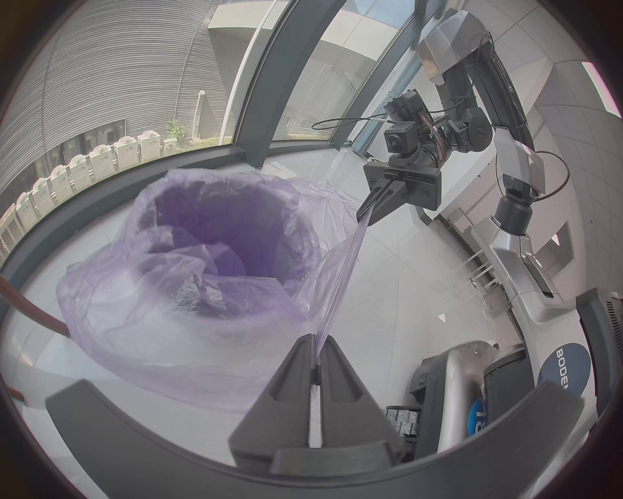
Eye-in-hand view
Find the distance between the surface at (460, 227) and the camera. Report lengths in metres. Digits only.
2.361
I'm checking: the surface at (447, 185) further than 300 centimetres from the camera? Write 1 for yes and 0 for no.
0
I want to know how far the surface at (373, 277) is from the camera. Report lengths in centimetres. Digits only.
64.4
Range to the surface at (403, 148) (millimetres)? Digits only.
171
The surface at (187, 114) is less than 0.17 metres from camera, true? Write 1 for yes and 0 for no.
0
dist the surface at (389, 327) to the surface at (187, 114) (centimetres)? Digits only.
102.8
